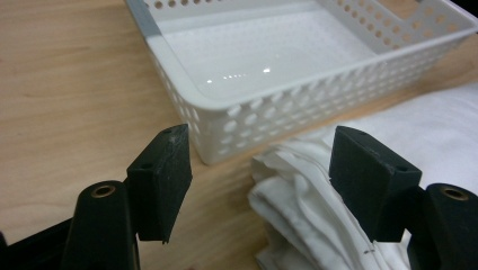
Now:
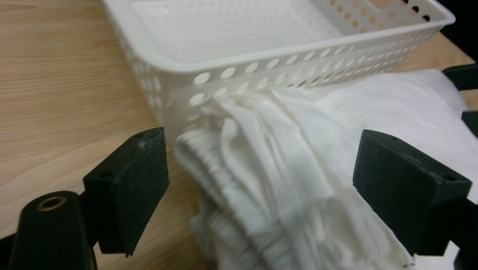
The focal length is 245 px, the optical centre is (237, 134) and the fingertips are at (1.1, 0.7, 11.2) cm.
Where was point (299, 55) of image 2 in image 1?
[320, 81]
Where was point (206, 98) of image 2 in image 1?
[238, 125]
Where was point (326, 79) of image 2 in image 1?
[349, 95]
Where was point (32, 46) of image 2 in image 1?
[89, 82]
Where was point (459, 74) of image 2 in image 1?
out of view
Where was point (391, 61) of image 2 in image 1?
[418, 70]
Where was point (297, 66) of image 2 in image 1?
[319, 89]
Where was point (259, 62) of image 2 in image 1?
[283, 91]
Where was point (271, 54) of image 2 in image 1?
[293, 84]
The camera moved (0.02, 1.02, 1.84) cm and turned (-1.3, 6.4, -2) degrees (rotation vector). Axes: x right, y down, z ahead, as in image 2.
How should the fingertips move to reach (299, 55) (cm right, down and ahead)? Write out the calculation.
In image 1: (320, 81)
Lens distortion: small
Without the rotation = (320, 81) rotated by (1.3, -6.4, 2) degrees = (293, 79)
Parallax in y = 79 - 55 = 24 px
Pixels from centre = 79 - 134 = -55 px
Depth = (focal length * move down - pixels from centre * move ahead) / parallax = (245 * 1.02 - (-55) * 1.84) / 24 = (249.9 - (-101.2)) / 24 = 351.1 / 24 = 14.6 cm
Right of the camera = (x - centre x) * depth / focal length = (299 - 237) * 14.6 / 245 = 3.7 cm
Down from the camera = (y - centre y) * depth / focal length = (55 - 134) * 14.6 / 245 = -4.7 cm
Offset = (right, down, depth) - fingertips = (3.7, -4.7, 14.6) - (1.1, 0.7, 11.2) = (2.6, -5.4, 3.4) cm
Between the fingers? no
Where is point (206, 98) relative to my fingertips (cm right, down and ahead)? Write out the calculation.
In image 1: (238, 125)
Lens distortion: small
Without the rotation = (238, 125) rotated by (1.3, -6.4, 2) degrees = (211, 119)
Parallax in y = 119 - 98 = 21 px
Pixels from centre = 119 - 134 = -15 px
Depth = (focal length * move down - pixels from centre * move ahead) / parallax = (245 * 1.02 - (-15) * 1.84) / 21 = (249.9 - (-27.6)) / 21 = 277.5 / 21 = 13.2 cm
Right of the camera = (x - centre x) * depth / focal length = (206 - 237) * 13.2 / 245 = -1.7 cm
Down from the camera = (y - centre y) * depth / focal length = (98 - 134) * 13.2 / 245 = -1.9 cm
Offset = (right, down, depth) - fingertips = (-1.7, -1.9, 13.2) - (1.1, 0.7, 11.2) = (-2.8, -2.6, 2.0) cm
Between the fingers? no
